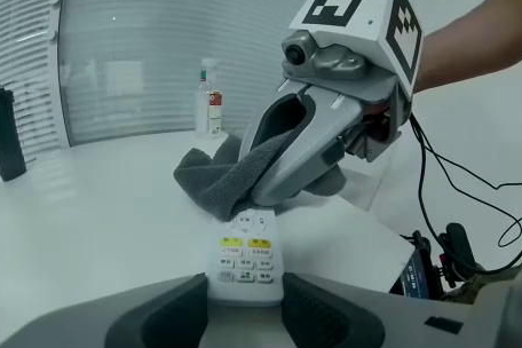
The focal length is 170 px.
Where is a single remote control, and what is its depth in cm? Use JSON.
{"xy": [246, 258], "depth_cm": 10.5}
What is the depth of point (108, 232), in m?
0.13
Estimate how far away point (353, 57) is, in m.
0.09
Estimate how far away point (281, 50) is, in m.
0.54
